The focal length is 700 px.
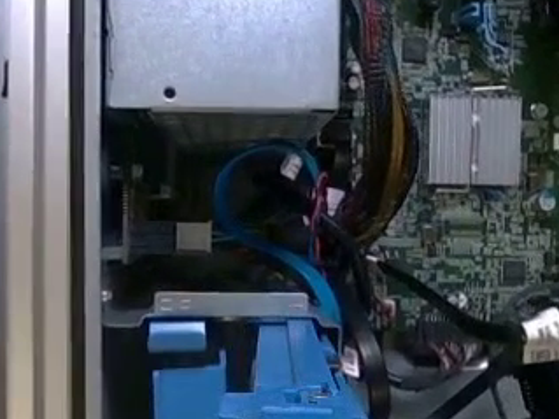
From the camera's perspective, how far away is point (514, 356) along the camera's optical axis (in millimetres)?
320

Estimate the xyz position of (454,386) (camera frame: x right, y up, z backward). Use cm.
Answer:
(8.6, -8.7, -34.1)

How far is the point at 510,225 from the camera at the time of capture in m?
0.342

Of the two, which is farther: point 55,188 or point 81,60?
point 55,188

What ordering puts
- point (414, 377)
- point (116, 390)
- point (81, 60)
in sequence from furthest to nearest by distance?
1. point (414, 377)
2. point (116, 390)
3. point (81, 60)

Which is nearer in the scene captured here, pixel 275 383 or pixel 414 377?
pixel 275 383

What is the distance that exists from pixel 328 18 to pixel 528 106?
0.607ft

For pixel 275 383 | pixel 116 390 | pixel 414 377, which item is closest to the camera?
pixel 275 383

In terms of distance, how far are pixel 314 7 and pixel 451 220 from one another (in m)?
0.176

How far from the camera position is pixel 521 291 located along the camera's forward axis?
0.341 metres

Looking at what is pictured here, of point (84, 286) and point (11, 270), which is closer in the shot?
point (84, 286)

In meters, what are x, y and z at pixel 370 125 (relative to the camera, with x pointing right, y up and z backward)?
(0.034, 0.031, -0.264)

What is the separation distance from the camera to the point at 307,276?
24.4cm

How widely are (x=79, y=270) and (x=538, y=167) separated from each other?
24.2 cm

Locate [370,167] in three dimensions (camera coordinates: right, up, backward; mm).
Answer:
(34, 16, -269)

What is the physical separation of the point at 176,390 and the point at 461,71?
22.0 cm

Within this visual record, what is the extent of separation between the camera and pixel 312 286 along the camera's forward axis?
0.799 ft

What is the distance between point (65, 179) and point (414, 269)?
7.04 inches

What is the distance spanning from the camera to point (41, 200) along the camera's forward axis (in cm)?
34.6

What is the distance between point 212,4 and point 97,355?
0.098m

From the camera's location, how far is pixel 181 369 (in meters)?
0.194

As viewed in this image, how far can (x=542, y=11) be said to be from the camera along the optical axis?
34.2 cm

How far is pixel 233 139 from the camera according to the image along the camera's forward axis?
0.238 m
